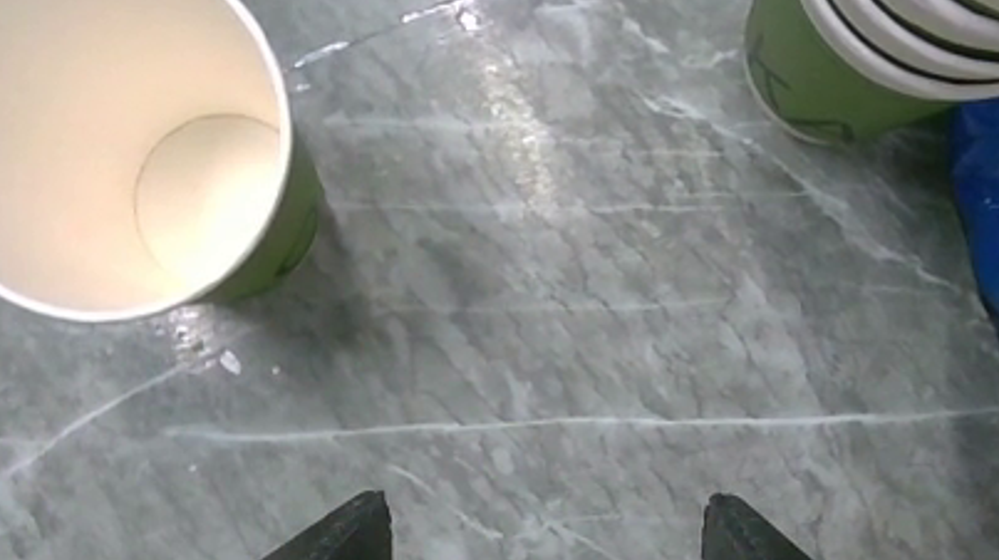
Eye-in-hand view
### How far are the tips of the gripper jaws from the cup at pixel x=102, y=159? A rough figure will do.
23 cm.

